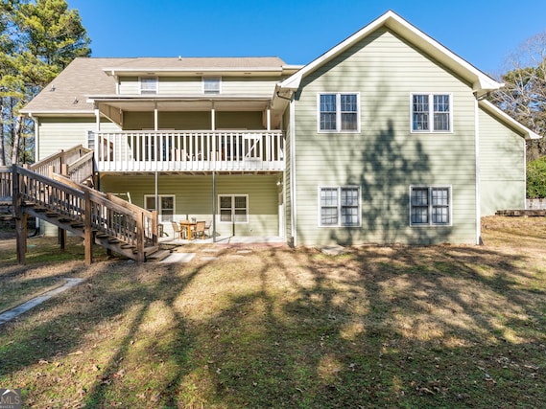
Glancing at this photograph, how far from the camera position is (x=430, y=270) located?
7.92m

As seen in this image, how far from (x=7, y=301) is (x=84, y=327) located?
2.22m

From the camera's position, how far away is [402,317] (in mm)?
5100

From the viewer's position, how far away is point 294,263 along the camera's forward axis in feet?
28.4

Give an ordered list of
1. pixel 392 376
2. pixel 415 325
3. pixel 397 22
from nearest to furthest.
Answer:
pixel 392 376, pixel 415 325, pixel 397 22

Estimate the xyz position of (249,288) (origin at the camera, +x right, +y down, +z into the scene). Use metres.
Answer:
(-0.48, 1.74, 6.45)

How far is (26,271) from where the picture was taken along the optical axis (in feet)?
25.2

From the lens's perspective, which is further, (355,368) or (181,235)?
(181,235)

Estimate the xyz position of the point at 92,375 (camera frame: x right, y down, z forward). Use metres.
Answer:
(-1.95, 1.85, 3.33)

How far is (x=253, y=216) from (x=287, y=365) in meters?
11.6

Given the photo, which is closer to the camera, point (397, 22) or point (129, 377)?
point (129, 377)

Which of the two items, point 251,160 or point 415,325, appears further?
point 251,160

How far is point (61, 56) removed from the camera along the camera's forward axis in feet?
79.4

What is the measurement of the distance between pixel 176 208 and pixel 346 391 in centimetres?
1311

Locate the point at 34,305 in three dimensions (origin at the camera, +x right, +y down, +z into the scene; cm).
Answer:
(-418, 176, 538)

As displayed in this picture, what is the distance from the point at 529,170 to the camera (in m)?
18.9

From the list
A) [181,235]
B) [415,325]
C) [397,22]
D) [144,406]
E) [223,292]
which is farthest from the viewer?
[181,235]

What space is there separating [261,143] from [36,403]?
10516 millimetres

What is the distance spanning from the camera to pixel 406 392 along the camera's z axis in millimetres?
3160

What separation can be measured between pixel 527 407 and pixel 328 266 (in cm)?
545

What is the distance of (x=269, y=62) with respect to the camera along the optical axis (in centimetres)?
1740

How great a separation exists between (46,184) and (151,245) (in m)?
3.29

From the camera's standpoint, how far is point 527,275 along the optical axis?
295 inches
